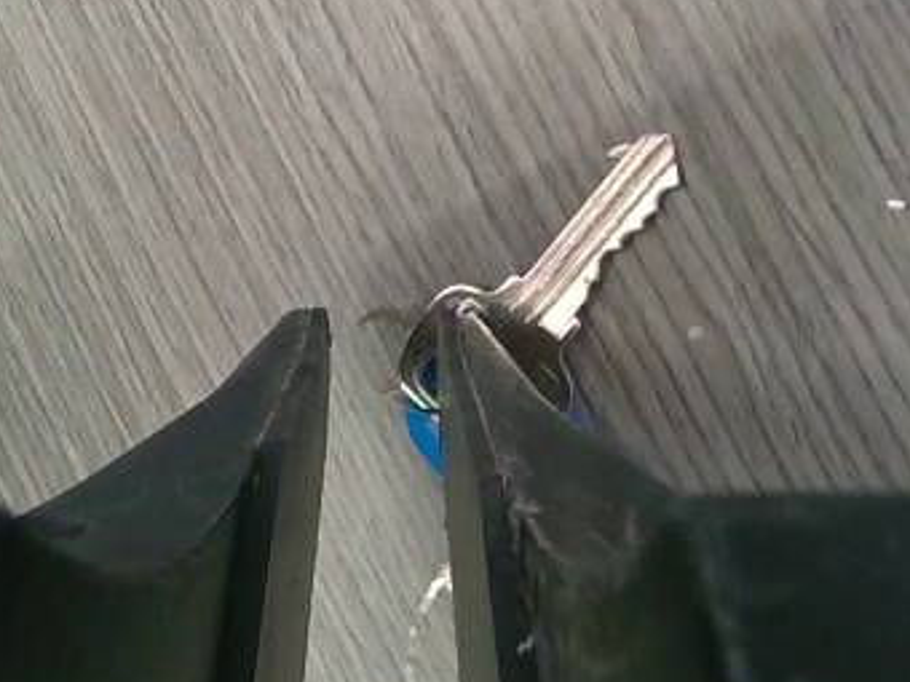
Operator: Where's the silver key relative to the claw, left or right?
Robot: right
